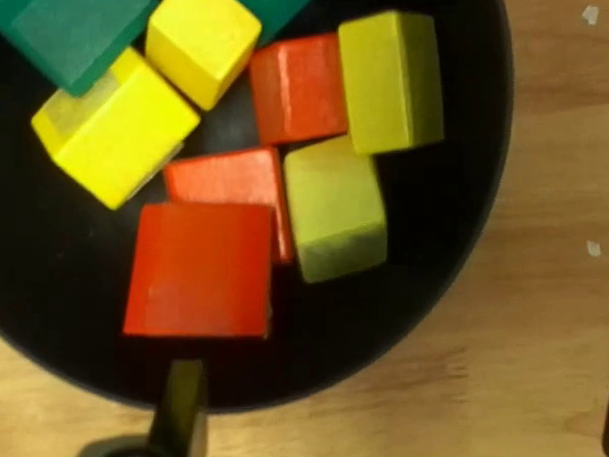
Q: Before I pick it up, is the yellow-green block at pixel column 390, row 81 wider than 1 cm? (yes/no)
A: Yes.
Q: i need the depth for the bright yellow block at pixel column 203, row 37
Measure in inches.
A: 9 in.
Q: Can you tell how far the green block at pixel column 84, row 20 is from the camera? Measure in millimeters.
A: 217 mm.
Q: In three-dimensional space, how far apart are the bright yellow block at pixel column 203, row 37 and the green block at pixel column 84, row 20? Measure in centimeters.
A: 3 cm.
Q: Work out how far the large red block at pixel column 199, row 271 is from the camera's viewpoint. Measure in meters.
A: 0.22 m.
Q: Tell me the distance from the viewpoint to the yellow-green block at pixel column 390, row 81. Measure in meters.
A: 0.21 m.
